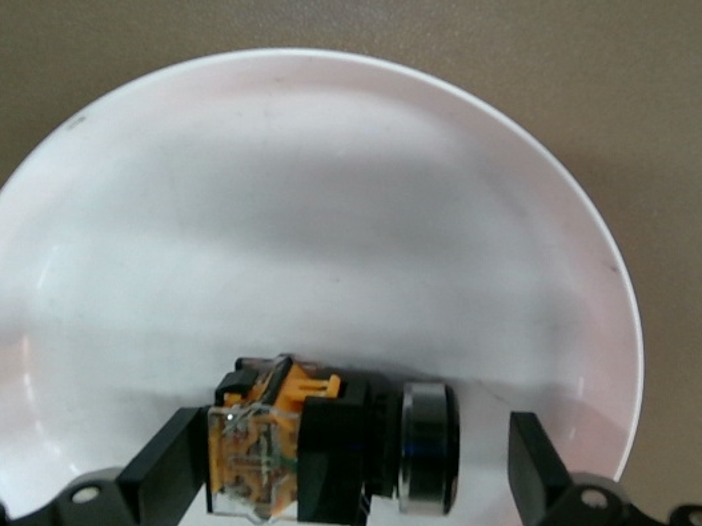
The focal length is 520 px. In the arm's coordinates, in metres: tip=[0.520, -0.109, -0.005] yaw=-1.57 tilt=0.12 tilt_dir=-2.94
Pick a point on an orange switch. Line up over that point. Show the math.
Orange switch: pixel (316, 445)
Going straight down, the gripper lands at: (362, 424)
Error right in the picture ~ -0.011 m
Error up in the picture ~ 0.014 m, after correcting for the viewing angle (in raw pixels, the point is below the landing spot)
Picture right, in the arm's axes = (cos(yaw), sin(yaw)) = (cos(-1.57), sin(-1.57)) = (0.001, -1.000)
Picture up, in the arm's axes = (-sin(yaw), cos(yaw)) = (1.000, 0.001)
Move = error right * picture right + error up * picture up = -0.011 * (0.001, -1.000) + 0.014 * (1.000, 0.001) = (0.014, 0.011) m
New position = tip + move = (0.520, -0.109) + (0.014, 0.011) = (0.534, -0.098) m
Length of the move = sqrt(0.014**2 + 0.011**2) = 0.018 m
Lined up before moving (within 0.02 m)? 0.018 < 0.02, so yes
